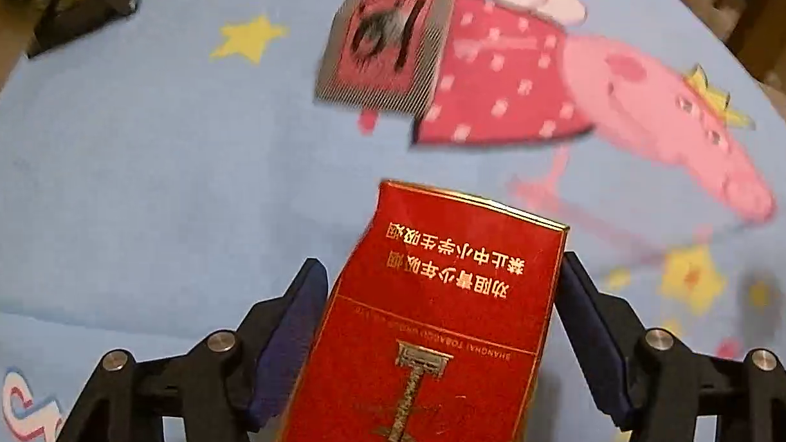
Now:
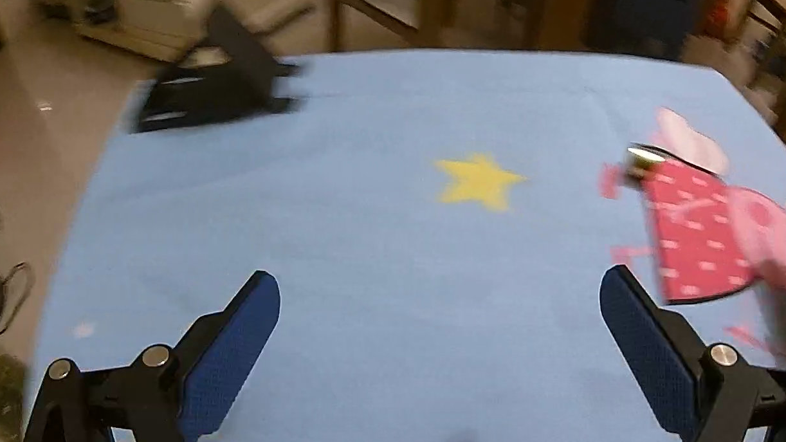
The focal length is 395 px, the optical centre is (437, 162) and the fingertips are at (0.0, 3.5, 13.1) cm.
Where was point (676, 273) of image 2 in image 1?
[442, 112]
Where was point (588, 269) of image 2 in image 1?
[318, 105]
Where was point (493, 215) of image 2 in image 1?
[248, 65]
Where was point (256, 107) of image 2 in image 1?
[112, 16]
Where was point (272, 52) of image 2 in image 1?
out of view
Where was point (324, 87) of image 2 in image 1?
out of view
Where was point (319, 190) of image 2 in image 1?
[129, 67]
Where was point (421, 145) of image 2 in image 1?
[219, 17]
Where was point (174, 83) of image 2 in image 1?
[59, 13]
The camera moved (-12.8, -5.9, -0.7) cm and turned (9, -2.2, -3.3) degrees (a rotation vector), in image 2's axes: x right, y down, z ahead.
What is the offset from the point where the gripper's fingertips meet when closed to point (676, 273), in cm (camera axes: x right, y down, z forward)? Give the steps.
Same point in image 1: (442, 112)
Lens distortion: too large to triangulate
Depth by eye ~ 19.2 cm
Right of the camera ~ 13.8 cm
Down from the camera ~ 6.4 cm
From the fingertips = (right, down, depth) - fingertips = (13.8, 6.4, 19.2) - (0.0, 3.5, 13.1) = (13.8, 2.9, 6.1) cm
Between the fingers? no
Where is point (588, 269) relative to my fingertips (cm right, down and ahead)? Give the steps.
Same point in image 1: (318, 105)
Lens distortion: small
Corrected for the turn = (318, 105) rotated by (-9, 2.2, 3.3) degrees = (337, 162)
Disparity in x = 337 - 588 = -251 px
Pixels from centre = 337 - 437 = -100 px
Depth = (focal length * move right - pixels from centre * move ahead) / disparity = (395 * (-12.8) - (-100) * (-0.7)) / (-251) = (-5056 - 70) / (-251) = -5126 / (-251) = 20.4 cm
Right of the camera ~ 8.4 cm
Down from the camera ~ 6.0 cm
From the fingertips = (right, down, depth) - fingertips = (8.4, 6.0, 20.4) - (0.0, 3.5, 13.1) = (8.4, 2.5, 7.3) cm
Between the fingers? no
